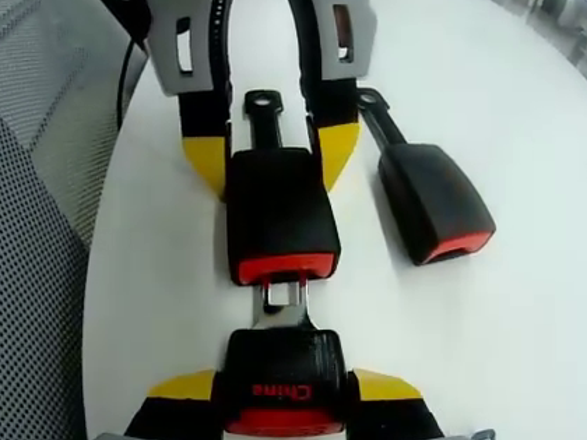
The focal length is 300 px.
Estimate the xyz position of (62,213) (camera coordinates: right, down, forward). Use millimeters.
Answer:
(-155, -9, 155)

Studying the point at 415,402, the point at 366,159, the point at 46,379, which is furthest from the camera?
the point at 366,159

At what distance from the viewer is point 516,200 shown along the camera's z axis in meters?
0.20

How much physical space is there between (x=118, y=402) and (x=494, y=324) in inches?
8.52

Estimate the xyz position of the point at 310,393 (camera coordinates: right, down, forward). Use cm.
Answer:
(0.8, 6.5, 9.8)

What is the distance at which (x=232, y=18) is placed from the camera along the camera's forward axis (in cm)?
31.8

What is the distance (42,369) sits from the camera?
0.10 m

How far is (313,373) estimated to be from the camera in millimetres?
103

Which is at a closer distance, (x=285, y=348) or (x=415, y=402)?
(x=415, y=402)

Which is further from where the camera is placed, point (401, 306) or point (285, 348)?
point (401, 306)

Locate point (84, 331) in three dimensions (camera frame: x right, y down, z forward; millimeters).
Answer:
(-112, 58, 121)

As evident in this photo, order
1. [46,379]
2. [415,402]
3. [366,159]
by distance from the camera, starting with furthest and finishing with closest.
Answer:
[366,159] > [46,379] > [415,402]

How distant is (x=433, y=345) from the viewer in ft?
0.45

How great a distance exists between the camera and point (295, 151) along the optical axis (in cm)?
16.1

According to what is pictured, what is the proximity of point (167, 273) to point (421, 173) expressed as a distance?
0.15 metres

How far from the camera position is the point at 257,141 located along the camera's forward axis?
0.19m

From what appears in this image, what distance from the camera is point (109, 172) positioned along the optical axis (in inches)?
7.02

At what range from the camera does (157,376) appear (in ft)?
0.38

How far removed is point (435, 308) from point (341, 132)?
10.7 centimetres

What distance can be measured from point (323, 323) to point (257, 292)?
0.04m

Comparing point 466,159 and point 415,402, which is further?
point 466,159

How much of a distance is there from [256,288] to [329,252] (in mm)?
42

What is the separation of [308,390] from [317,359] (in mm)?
13
